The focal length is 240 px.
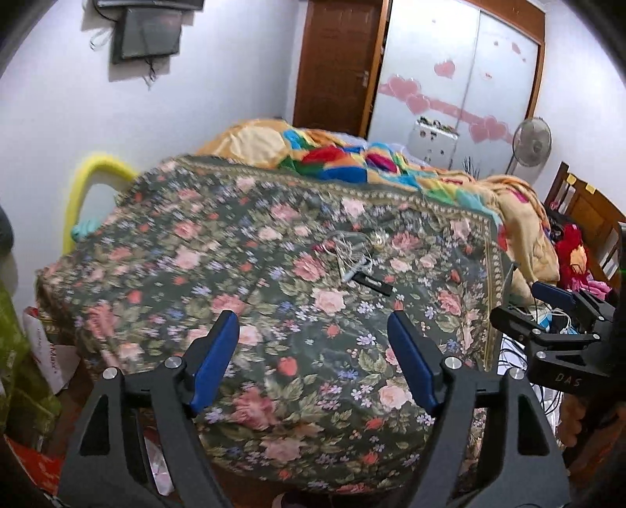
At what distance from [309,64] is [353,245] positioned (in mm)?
2639

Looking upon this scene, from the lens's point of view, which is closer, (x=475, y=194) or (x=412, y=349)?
(x=412, y=349)

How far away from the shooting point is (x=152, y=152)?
102.3 centimetres

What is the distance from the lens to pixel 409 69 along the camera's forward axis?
4.690 feet

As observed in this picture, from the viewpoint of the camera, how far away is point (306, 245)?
0.456 meters

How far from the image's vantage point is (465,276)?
1.410ft

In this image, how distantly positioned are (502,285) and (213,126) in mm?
1817

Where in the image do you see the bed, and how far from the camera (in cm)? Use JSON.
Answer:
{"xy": [235, 274], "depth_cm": 38.6}

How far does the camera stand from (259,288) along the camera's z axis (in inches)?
14.30

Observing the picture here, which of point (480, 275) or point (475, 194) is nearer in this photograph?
point (480, 275)

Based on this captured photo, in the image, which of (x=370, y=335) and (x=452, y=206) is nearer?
(x=370, y=335)

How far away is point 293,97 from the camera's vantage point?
2379 millimetres

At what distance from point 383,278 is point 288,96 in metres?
2.738

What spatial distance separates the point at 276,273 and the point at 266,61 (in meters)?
2.225

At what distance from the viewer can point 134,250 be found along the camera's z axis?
0.361 meters

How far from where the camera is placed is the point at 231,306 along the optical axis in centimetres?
33.5

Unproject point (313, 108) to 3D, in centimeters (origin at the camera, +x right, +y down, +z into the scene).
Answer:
(0.4, -165.5, 240.8)

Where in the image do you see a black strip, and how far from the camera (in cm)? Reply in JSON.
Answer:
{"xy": [374, 283], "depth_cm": 39.5}

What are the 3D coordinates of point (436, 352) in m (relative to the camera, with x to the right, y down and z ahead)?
(0.050, 0.041, 0.083)
